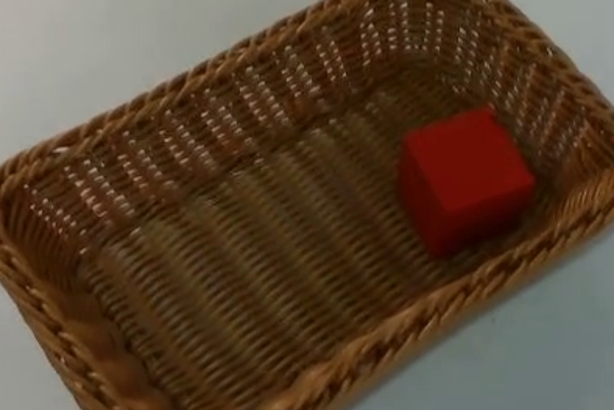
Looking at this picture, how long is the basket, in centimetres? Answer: Approximately 29.7 centimeters.
